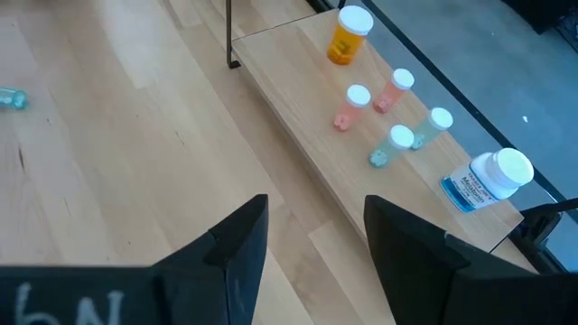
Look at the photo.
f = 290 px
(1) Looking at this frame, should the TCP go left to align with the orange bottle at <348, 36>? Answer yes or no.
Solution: no
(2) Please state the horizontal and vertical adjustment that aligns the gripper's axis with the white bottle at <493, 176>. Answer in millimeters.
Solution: right by 196 mm and down by 62 mm
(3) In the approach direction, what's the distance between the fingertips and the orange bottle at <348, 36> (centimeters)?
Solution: 31.2 cm
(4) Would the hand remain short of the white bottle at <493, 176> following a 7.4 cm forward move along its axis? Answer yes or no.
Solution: yes
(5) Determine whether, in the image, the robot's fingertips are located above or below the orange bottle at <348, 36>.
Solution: below
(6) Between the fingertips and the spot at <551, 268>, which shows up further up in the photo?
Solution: the fingertips
